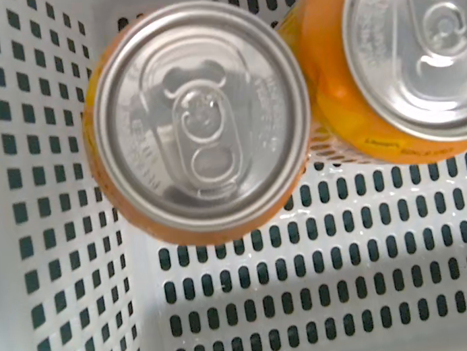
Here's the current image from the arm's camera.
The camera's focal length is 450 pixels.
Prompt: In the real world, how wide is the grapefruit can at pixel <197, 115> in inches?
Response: Something like 2.3 in.

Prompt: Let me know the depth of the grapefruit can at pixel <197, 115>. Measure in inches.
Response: 4.5 in or so.

